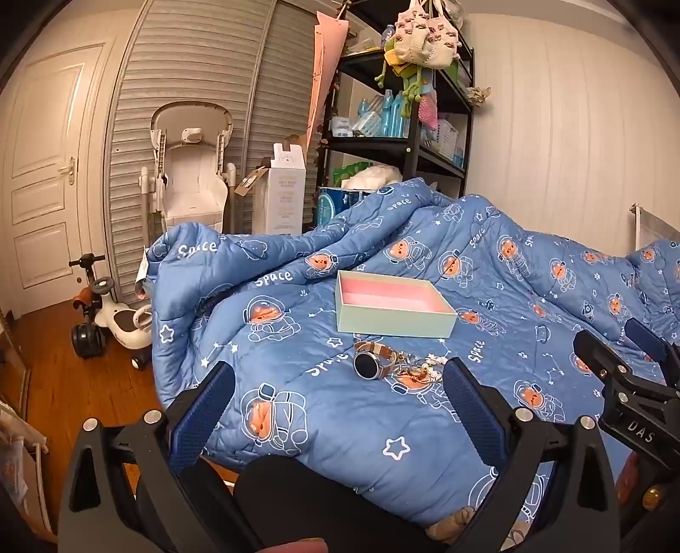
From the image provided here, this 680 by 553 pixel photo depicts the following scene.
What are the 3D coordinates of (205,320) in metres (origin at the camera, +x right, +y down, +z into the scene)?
(-0.224, 0.058, 0.392)

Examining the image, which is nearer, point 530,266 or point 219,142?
point 530,266

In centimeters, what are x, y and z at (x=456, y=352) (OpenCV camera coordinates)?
(19.1, 10.8, 38.8)

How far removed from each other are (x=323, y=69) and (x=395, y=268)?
90.5 centimetres

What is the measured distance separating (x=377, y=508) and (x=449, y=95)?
1667 millimetres

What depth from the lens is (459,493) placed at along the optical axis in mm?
166

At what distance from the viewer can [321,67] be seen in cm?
79.8

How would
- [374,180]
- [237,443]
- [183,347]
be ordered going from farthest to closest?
[374,180] > [183,347] > [237,443]

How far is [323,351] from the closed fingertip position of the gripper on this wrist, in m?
0.229

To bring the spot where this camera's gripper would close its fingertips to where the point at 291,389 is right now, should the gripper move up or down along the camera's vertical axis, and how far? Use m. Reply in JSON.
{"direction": "down", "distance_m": 0.081}

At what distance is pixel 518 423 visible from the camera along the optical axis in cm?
5.7

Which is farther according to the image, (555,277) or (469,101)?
(469,101)

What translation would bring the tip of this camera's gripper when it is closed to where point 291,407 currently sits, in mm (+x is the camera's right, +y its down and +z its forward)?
(-51, 96, 126)

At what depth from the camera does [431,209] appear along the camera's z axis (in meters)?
0.691

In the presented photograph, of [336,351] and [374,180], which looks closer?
[336,351]

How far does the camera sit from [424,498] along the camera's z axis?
0.171 meters

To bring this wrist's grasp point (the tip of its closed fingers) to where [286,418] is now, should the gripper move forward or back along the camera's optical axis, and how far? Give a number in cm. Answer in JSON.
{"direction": "forward", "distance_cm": 12.0}

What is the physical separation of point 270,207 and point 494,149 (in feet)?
4.642

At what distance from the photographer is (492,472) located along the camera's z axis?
0.177 meters

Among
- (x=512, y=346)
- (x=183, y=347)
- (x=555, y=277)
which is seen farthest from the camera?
(x=555, y=277)

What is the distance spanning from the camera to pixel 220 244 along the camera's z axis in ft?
1.324

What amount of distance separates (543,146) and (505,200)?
44.7cm

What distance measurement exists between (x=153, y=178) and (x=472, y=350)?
1462mm

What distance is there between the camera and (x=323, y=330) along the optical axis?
401 mm

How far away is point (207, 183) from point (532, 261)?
5.088ft

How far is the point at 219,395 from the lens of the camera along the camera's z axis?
3.59 inches

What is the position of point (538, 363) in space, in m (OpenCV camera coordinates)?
(0.368, 0.143, 0.363)
